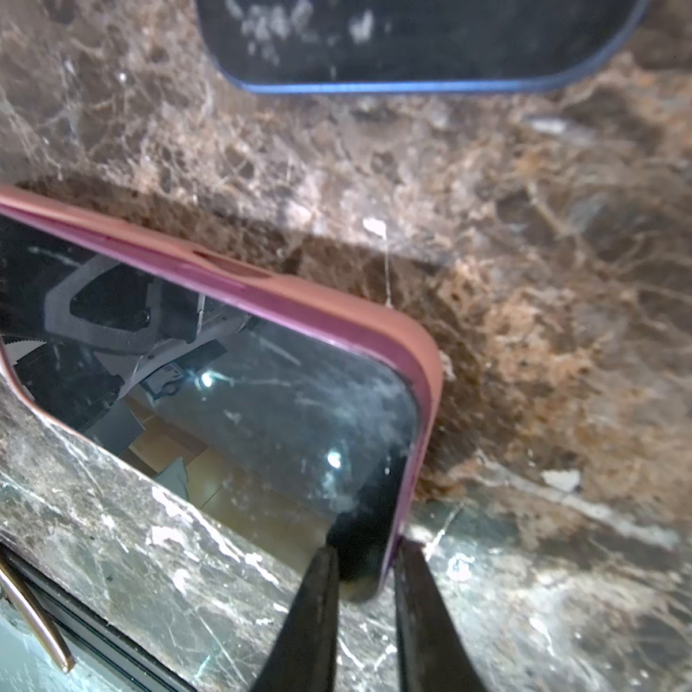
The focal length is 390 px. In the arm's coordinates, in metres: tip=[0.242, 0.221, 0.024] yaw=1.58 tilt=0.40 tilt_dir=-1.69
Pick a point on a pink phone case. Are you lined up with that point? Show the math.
Pink phone case: pixel (397, 339)
Where the gripper would land: (364, 564)
Gap right in the picture ≈ 0.006 m
Gap up in the picture ≈ 0.056 m
Picture right, in the arm's axes = (cos(yaw), sin(yaw)) = (cos(1.58), sin(1.58)) = (-0.009, 1.000)
Picture up, in the arm's axes = (-sin(yaw), cos(yaw)) = (-1.000, -0.009)
Move = gap right · picture right + gap up · picture up = 0.006 · (-0.009, 1.000) + 0.056 · (-1.000, -0.009) = (-0.056, 0.005) m
Goal = tip + move = (0.242, 0.221) + (-0.056, 0.005) = (0.186, 0.226) m
Distance to move = √((-0.056)² + 0.005²) = 0.056 m
Lined up (within 0.02 m)? 0.056 ≥ 0.02, so no
